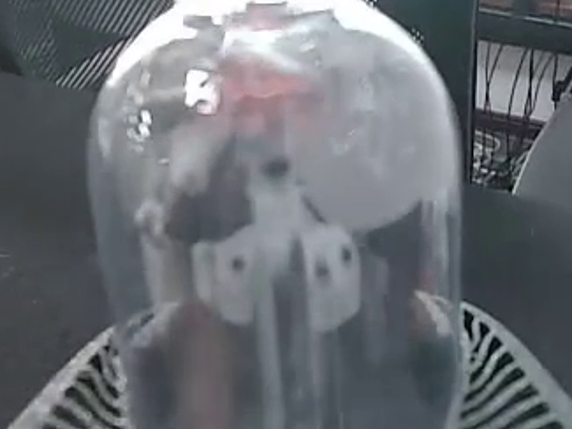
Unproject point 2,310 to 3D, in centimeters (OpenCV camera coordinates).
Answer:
(-14.2, 4.8, 41.7)

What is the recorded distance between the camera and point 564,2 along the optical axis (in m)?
1.139

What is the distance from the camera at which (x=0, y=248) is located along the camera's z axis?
0.463 metres

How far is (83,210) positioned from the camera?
1.621ft

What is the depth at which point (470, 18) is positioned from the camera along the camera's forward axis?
47.5cm

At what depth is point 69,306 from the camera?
418 millimetres

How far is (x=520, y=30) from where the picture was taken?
1.158 meters

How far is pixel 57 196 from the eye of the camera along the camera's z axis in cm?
50.9

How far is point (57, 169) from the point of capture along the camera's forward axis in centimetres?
53.7

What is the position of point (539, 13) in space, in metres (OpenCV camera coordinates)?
(0.374, -0.298, 1.148)

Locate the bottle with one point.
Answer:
(284, 241)
